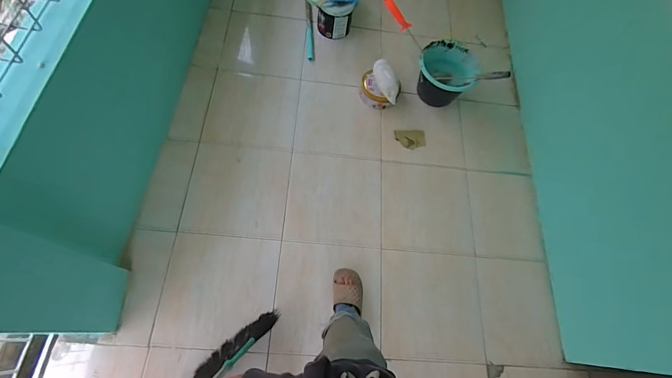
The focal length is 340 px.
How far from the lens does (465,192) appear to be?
1484mm

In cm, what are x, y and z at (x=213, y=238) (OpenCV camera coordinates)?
(-46.3, 18.8, 128.3)

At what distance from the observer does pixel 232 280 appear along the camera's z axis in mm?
1214

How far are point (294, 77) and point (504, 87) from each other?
3.547ft

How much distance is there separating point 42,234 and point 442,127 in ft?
5.00

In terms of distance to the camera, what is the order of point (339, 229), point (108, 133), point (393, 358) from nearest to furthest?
point (108, 133) → point (393, 358) → point (339, 229)

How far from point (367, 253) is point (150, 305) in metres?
0.80

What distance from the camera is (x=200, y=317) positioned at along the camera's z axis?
3.836 feet

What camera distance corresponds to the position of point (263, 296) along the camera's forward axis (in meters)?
1.24

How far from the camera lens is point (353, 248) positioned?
1.34 metres

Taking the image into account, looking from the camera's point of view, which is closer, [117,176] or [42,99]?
[42,99]

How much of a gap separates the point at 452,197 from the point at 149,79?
1.31 meters

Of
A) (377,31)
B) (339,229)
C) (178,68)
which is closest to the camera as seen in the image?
(339,229)

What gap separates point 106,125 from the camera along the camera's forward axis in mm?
1068

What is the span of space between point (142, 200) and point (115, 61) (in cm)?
50.9

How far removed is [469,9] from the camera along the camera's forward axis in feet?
6.59

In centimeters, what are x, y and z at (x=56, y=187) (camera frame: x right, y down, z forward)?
(-72.6, -0.4, 88.3)

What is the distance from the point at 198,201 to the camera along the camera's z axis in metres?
1.35

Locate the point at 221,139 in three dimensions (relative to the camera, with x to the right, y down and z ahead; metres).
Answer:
(-0.496, -0.213, 1.469)

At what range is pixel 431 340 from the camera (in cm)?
122.2

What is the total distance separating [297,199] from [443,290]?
0.67 meters

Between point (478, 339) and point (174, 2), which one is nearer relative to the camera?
point (478, 339)

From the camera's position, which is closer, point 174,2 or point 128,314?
point 128,314
